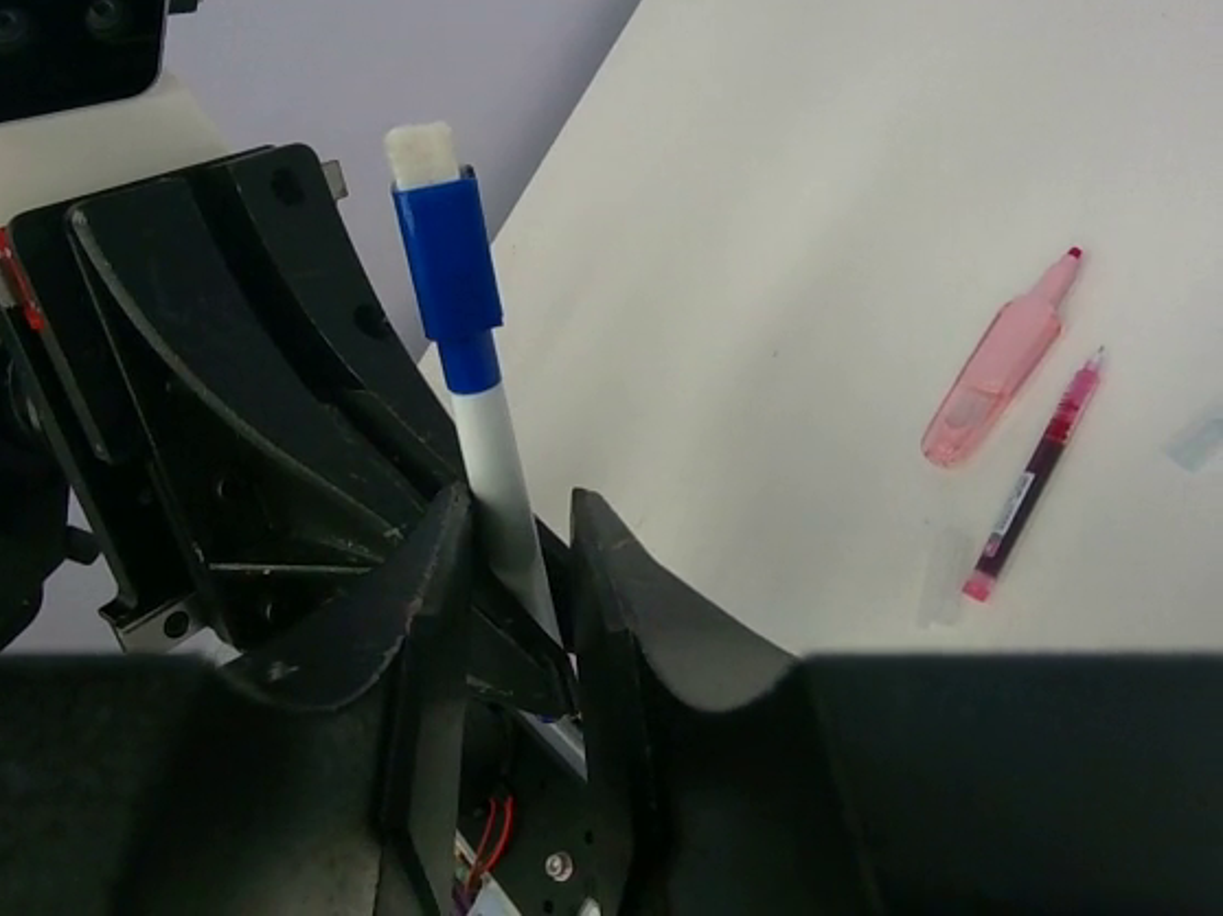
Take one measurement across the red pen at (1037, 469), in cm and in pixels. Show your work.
Actual size ~ 12.3 cm
Opposite edges: (973, 596), (1100, 349)
Size in the image = sqrt((1100 - 973)**2 + (596 - 349)**2) = 278 px
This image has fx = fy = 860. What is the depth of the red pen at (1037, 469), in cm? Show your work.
Distance = focal length * actual size / size in the image = 860 * 12.3 / 278 = 38.1 cm
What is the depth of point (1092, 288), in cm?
38.5
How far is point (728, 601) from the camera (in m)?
0.439
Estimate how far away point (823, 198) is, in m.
0.506
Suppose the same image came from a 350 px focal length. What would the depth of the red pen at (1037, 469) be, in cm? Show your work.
Distance = focal length * actual size / size in the image = 350 * 12.3 / 278 = 15.5 cm
